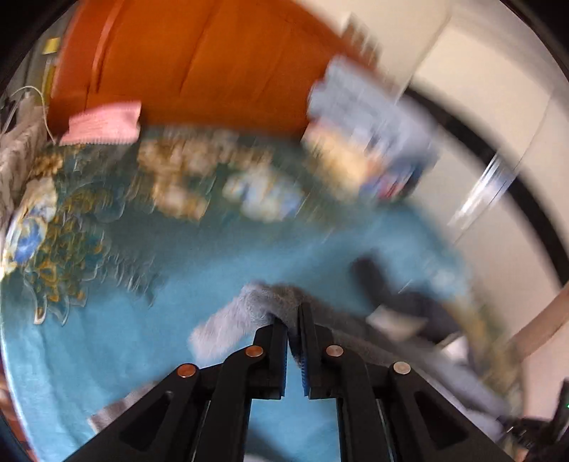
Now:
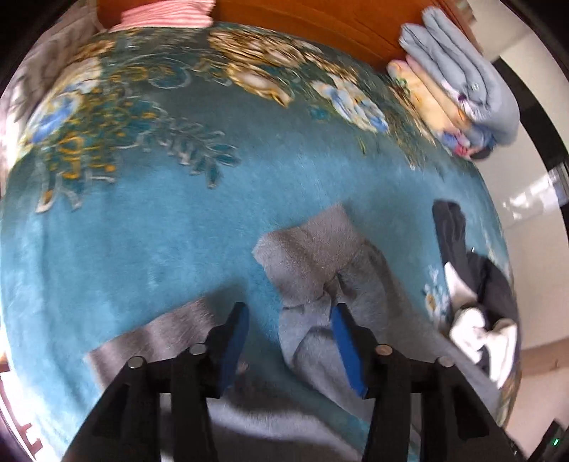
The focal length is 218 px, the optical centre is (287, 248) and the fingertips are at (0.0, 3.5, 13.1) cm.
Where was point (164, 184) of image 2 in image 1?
[118, 307]
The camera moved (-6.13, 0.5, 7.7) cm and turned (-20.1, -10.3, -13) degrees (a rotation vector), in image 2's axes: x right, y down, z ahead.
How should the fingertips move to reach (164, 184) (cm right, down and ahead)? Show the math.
Match in image 1: (118, 307)
Lens distortion: too large to triangulate
Estimated depth ~ 15.6 cm
Right of the camera ~ -10.2 cm
Down from the camera ~ -5.3 cm
From the fingertips = (right, down, depth) - fingertips = (-10.2, -5.3, 15.6) - (0.0, 3.5, 13.1) = (-10.2, -8.8, 2.5) cm
Between the fingers? no
